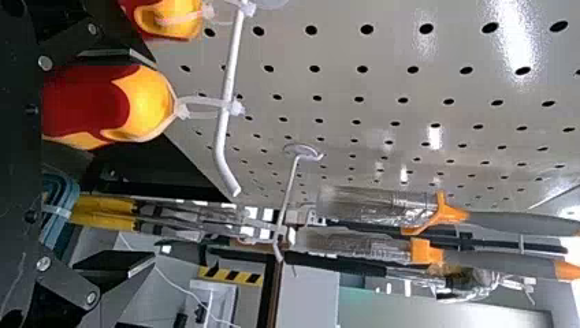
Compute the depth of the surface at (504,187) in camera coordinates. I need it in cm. Close to 30.4 cm.
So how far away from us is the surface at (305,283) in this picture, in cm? Maybe 111.7 cm.
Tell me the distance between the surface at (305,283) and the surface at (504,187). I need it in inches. approx 36.8 in
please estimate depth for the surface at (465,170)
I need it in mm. Maybe 277 mm.
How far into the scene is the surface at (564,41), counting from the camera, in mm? Roughly 144 mm.
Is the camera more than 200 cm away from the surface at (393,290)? yes
